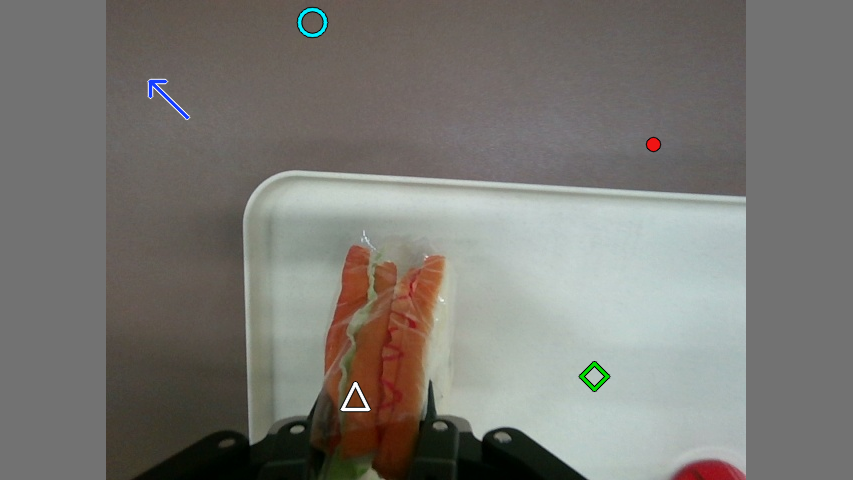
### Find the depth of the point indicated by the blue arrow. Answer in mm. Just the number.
235

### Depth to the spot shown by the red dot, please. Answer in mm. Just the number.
221

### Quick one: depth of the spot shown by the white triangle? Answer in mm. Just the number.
133

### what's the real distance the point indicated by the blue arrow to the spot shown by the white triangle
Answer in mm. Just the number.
232

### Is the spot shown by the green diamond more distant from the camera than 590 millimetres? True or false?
false

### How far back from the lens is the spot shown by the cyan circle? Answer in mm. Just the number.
223

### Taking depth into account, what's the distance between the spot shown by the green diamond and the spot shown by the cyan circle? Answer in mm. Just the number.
272

